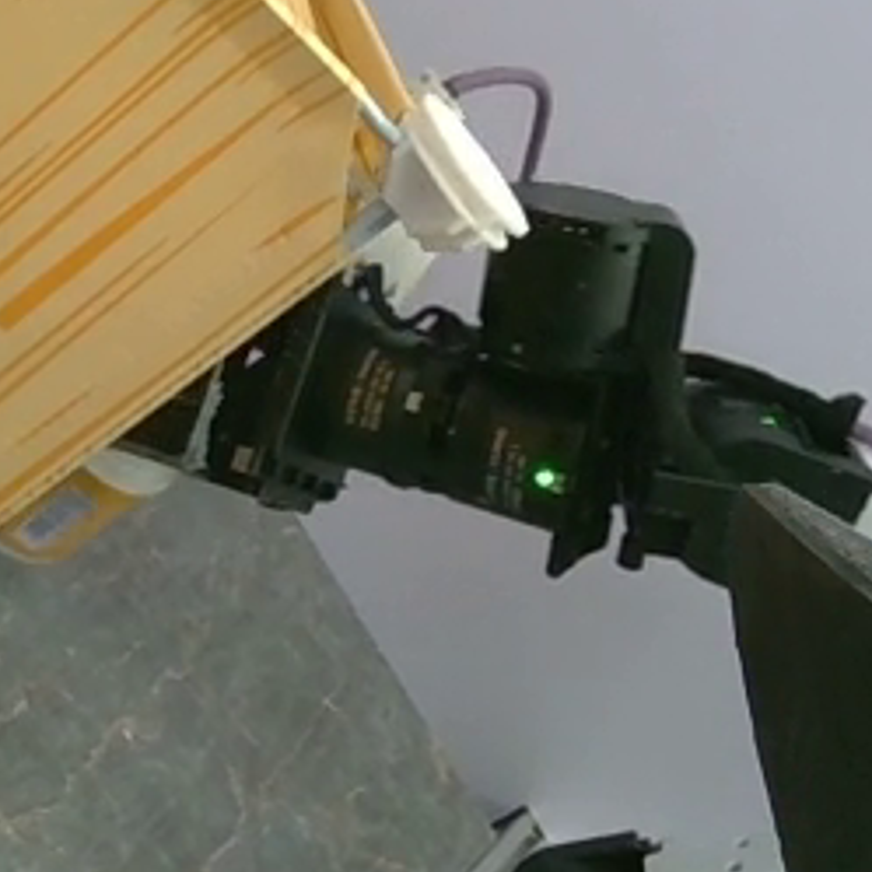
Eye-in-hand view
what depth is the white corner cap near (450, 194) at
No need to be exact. approximately 271 mm
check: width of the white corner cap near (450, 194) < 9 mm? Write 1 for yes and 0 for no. 0
